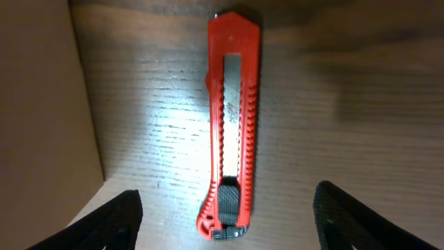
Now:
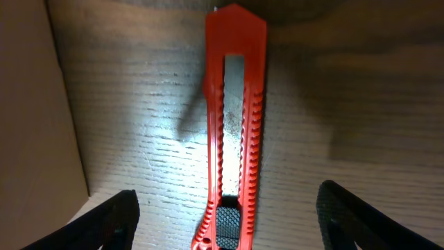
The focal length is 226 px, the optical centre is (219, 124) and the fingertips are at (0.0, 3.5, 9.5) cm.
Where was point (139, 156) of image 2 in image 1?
[149, 143]
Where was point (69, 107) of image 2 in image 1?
[88, 101]
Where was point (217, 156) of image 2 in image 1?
[218, 141]
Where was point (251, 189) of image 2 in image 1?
[248, 169]
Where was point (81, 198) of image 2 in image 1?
[97, 184]
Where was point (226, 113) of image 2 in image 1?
[226, 104]
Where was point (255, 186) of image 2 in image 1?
[252, 167]
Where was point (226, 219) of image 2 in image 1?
[227, 197]
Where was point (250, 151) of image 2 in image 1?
[246, 136]
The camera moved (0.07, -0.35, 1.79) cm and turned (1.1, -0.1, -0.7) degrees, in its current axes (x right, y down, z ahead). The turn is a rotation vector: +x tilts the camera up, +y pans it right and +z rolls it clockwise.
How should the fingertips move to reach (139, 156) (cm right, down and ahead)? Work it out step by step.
In image 1: (149, 143)
Lens distortion: small, but there's too little parallax to triangulate reliably
Estimated depth ≈ 12.9 cm
Right of the camera = (x - centre x) * depth / focal length = (139 - 219) * 12.9 / 226 = -4.6 cm
Down from the camera = (y - centre y) * depth / focal length = (156 - 124) * 12.9 / 226 = 1.8 cm
From the fingertips = (right, down, depth) - fingertips = (-4.6, 1.8, 12.9) - (0.0, 3.5, 9.5) = (-4.6, -1.7, 3.4) cm
If I closed now, would that point be between the fingertips? no
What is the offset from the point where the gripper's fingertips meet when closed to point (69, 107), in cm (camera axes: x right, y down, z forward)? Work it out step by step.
In image 1: (88, 101)
Lens distortion: small
With the camera's turn undone = (88, 101) rotated by (-1.1, 0.1, 0.7) degrees = (89, 104)
Disparity in x = 89 - 69 = 20 px
Pixels from centre = 89 - 219 = -130 px
Depth = (focal length * move right - pixels from centre * move ahead) / disparity = (226 * 0.07 - (-130) * 1.79) / 20 = (15.82 - (-232.7)) / 20 = 248.52 / 20 = 12.4 cm
Right of the camera ≈ -8.4 cm
Down from the camera ≈ -0.9 cm
From the fingertips = (right, down, depth) - fingertips = (-8.4, -0.9, 12.4) - (0.0, 3.5, 9.5) = (-8.4, -4.4, 2.9) cm
If I closed now, would that point be between the fingertips? no
